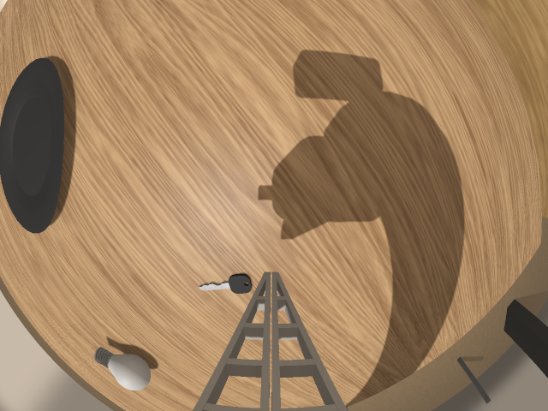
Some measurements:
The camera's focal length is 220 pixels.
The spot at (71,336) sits 9 in from the camera.
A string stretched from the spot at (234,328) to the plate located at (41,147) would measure 12 in.
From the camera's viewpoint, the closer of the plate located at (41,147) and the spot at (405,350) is the plate located at (41,147).
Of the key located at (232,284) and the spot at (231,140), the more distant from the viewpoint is the key located at (232,284).
